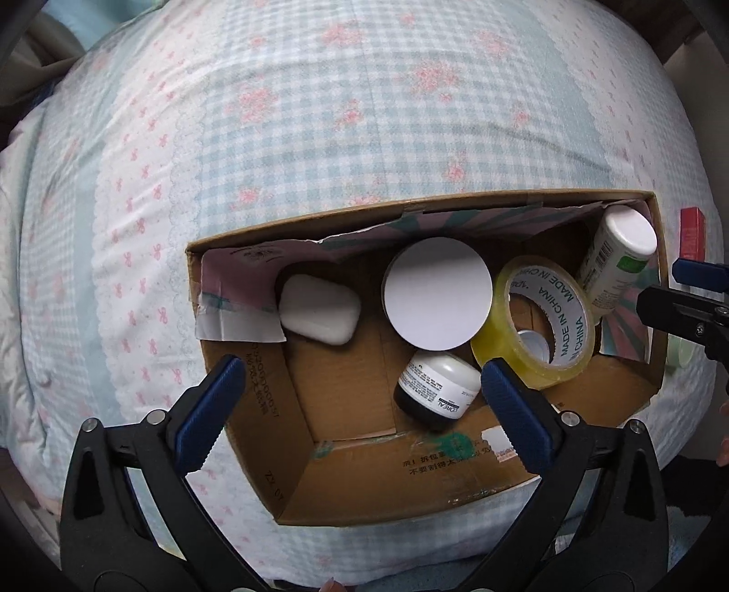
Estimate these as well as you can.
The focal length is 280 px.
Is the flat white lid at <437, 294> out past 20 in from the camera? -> No
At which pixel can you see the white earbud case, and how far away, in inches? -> <319, 310>, 7.7 in
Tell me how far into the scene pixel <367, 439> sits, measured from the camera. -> 8.1 in
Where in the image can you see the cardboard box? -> <291, 464>
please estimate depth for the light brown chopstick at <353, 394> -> Can't see any light brown chopstick
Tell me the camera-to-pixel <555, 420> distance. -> 2.4 in
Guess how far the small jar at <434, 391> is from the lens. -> 6.4 in
